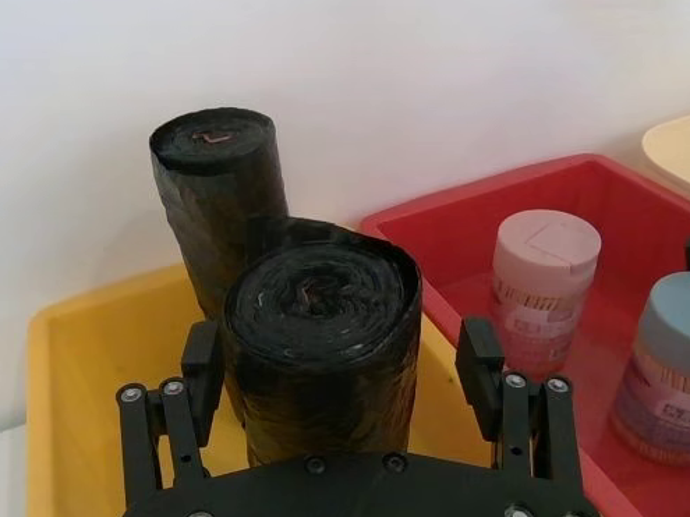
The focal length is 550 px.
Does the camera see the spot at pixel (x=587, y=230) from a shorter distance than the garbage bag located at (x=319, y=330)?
No.
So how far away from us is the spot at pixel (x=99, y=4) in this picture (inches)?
8.5in.
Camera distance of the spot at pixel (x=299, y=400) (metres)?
0.139m.
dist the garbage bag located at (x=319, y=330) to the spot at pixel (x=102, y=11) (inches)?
6.5in.
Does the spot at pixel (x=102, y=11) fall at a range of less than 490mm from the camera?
Yes.
